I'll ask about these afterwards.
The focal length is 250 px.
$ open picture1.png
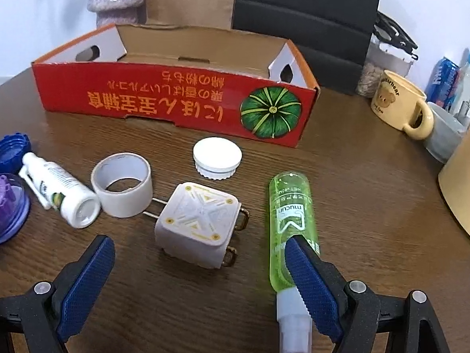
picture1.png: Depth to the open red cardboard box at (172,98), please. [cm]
approximately 23.1 cm
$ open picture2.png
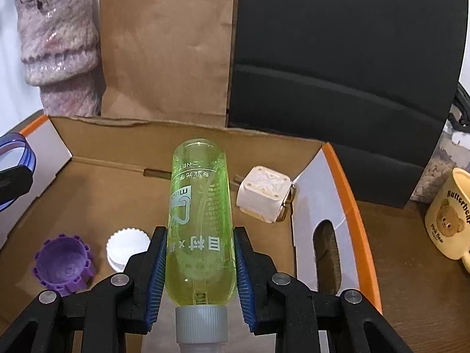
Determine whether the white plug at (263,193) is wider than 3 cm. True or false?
true
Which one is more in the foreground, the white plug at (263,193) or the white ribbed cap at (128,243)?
the white ribbed cap
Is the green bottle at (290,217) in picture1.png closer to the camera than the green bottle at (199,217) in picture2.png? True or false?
false
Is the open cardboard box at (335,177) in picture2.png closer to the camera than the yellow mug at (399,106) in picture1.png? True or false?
true
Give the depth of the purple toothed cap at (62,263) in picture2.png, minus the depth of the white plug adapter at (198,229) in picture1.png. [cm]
3.3 cm
